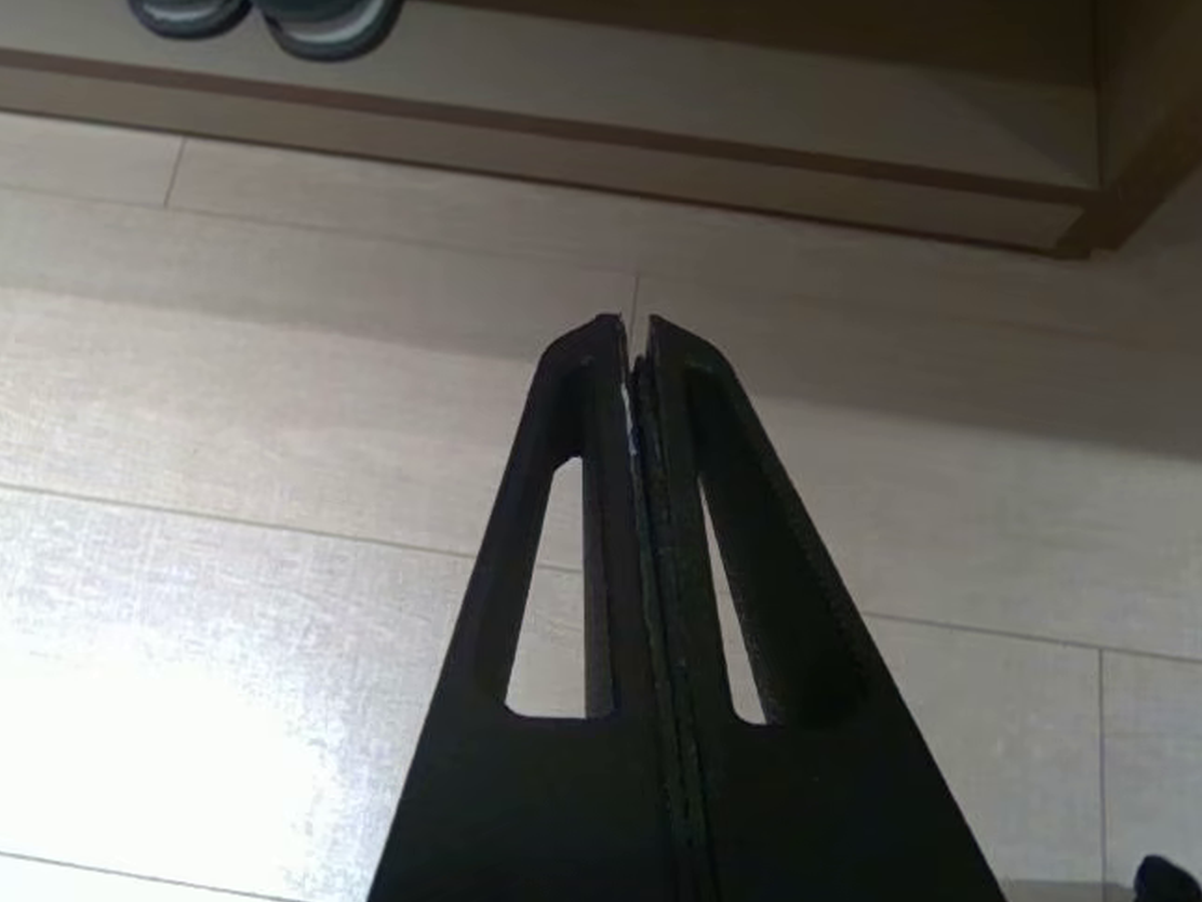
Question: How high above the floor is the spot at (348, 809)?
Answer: It's 0 mm up.

